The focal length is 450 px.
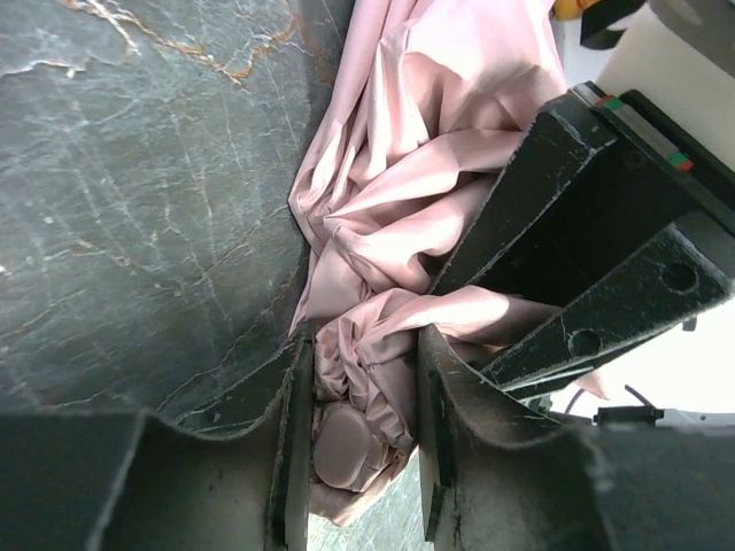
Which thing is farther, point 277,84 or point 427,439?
point 277,84

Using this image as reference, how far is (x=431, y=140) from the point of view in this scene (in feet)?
0.540

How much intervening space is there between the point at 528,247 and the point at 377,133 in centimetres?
6.7

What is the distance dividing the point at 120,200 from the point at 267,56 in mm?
65

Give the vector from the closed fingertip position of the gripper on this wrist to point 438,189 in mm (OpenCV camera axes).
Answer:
(23, -49, 1)

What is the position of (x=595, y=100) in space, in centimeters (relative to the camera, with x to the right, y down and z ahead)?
(6.2, -5.0, 12.6)

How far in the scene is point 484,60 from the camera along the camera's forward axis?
147 mm

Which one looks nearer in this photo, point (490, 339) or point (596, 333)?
point (596, 333)

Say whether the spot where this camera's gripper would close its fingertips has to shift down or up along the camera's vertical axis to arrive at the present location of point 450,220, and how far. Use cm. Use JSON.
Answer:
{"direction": "up", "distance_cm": 3.8}

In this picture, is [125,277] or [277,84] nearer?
[125,277]

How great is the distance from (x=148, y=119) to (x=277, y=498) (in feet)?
0.281

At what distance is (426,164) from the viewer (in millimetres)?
150

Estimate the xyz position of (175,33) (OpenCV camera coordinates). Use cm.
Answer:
(-4.7, -5.8, 10.6)

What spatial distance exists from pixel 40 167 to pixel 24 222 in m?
0.011

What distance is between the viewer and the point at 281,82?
139mm

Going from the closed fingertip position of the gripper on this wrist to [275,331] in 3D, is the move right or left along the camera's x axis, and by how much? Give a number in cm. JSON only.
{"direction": "left", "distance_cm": 2.9}

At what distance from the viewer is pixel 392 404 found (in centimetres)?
13.4

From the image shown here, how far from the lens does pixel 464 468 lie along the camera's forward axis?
0.068m

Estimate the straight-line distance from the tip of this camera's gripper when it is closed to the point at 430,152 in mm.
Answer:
65

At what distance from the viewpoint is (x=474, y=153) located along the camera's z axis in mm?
152

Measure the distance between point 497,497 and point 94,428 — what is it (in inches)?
1.71

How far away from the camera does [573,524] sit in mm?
39

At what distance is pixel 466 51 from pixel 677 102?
63 millimetres

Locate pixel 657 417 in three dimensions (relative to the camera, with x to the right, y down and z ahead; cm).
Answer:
(28.7, 14.3, 45.2)

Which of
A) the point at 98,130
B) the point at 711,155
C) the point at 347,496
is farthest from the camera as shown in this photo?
the point at 347,496

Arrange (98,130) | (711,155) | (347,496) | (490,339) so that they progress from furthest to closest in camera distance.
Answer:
(490,339), (347,496), (711,155), (98,130)

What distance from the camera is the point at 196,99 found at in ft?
0.368
